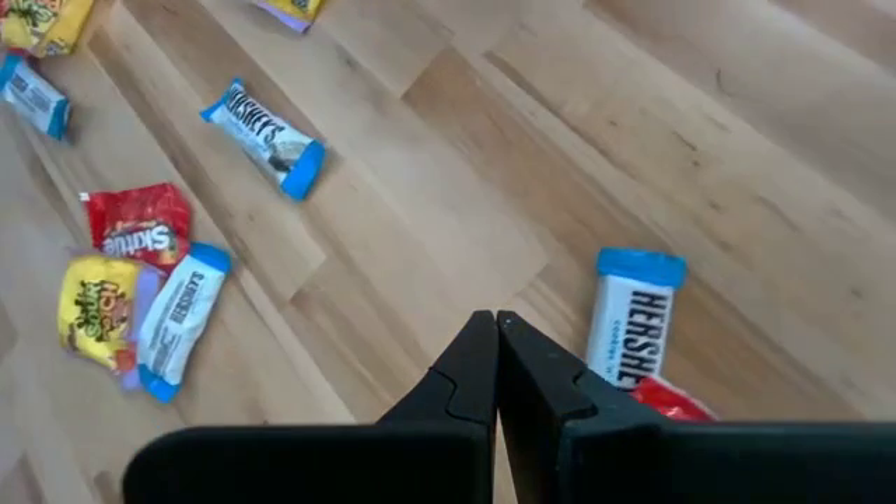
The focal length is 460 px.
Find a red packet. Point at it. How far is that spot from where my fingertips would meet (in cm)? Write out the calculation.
Where the fingertips would meet: pixel (501, 329), depth ≈ 10.9 cm
Red packet: pixel (140, 223), depth ≈ 28.5 cm
Ahead = object depth - fingertip depth = 28.5 - 10.9 = 17.6 cm
Right of the fingertips ≈ -21.1 cm
Down from the fingertips ≈ -3.7 cm
Total distance = √(ahead² + right² + down²) = √(17.6² + (-21.1)² + (-3.7)²) = 27.7 cm
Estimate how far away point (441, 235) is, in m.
0.226
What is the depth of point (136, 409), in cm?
28.3
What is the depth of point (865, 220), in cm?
16.8
